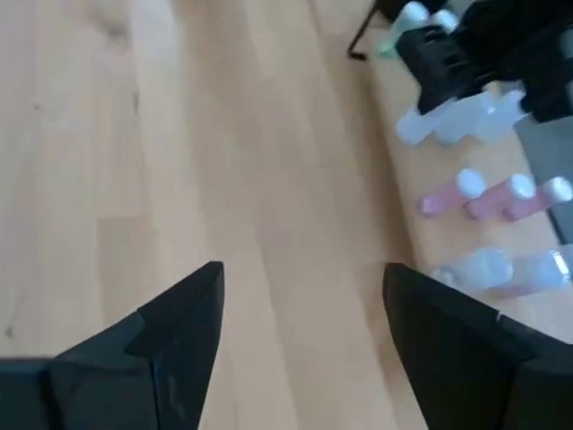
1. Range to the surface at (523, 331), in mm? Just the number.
68
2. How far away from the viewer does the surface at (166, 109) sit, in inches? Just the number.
15.5
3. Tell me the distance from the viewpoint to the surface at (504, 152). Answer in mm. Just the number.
486
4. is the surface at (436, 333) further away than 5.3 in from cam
no
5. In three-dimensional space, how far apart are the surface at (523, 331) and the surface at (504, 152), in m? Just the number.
0.486
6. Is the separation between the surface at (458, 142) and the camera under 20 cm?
no
